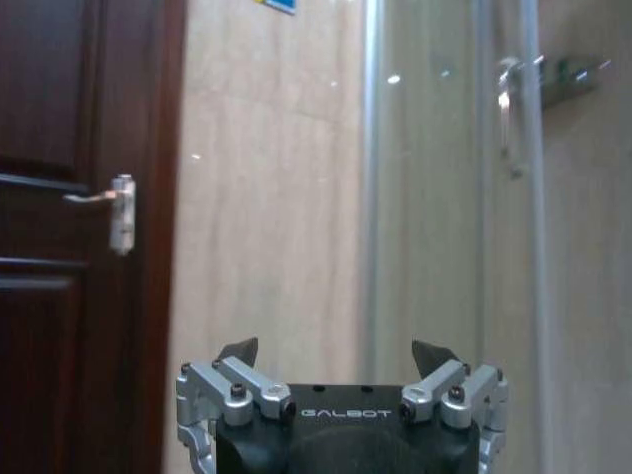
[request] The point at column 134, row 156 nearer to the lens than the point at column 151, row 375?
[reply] No.
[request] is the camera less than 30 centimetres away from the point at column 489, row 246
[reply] No.
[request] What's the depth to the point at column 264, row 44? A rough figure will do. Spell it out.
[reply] Eighty-eight centimetres.
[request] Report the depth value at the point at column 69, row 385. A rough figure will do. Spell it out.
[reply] Seventy-five centimetres.
